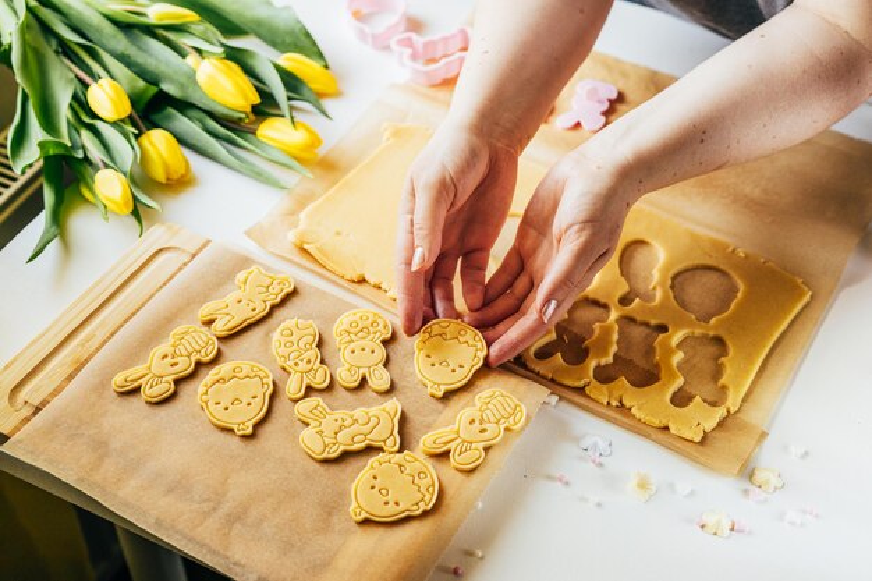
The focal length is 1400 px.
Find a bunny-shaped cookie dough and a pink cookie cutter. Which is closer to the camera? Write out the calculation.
Bunny-shaped cookie dough: pixel (347, 428), depth ≈ 101.2 cm
Pink cookie cutter: pixel (432, 55), depth ≈ 133.6 cm
Compare the depths: 101.2 < 133.6
Answer: bunny-shaped cookie dough
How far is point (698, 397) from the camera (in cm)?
106.2
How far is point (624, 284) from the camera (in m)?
1.144
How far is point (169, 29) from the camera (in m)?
1.253
